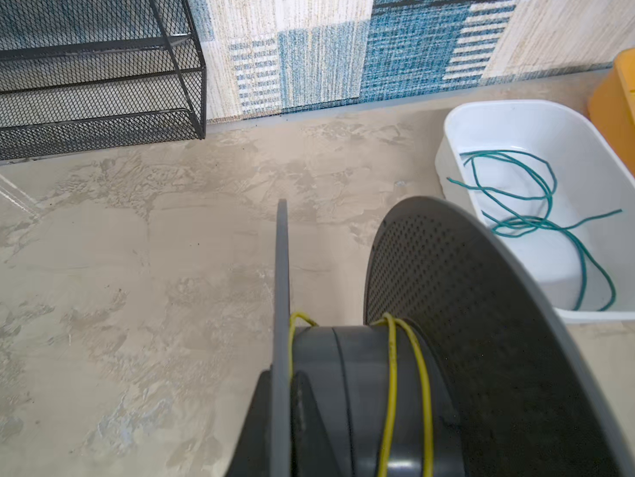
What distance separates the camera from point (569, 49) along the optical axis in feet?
1.664

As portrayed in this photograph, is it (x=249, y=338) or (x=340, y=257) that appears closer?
(x=249, y=338)

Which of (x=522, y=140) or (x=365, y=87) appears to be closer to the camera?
(x=522, y=140)

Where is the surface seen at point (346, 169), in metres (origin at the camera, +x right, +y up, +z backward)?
(0.037, 0.091, -0.405)

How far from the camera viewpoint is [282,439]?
6.7 cm

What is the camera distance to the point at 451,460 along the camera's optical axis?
10.1cm

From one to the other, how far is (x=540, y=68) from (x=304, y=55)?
411 millimetres

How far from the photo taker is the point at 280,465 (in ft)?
0.203

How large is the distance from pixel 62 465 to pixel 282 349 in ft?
1.041

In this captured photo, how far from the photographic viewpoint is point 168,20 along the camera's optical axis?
1.031ft

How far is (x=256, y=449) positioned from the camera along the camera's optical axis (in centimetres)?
6.2

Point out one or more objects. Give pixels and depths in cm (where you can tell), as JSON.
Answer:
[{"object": "floor", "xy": [113, 287], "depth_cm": 31.4}, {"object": "orange tub", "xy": [610, 116], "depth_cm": 40.5}, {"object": "green cable", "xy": [526, 225]}, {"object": "black mesh rack", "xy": [67, 125]}, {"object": "dark spool", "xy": [471, 314], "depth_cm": 9.6}, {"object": "white tub", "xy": [496, 107], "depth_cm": 37.6}]

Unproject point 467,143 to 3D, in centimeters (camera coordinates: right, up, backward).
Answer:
(19.9, 12.2, -41.1)

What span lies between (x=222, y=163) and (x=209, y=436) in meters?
0.306

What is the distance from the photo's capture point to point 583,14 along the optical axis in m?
0.462

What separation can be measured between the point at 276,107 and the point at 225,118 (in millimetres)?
86

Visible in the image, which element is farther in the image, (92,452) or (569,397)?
(92,452)

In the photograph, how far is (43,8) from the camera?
0.947ft
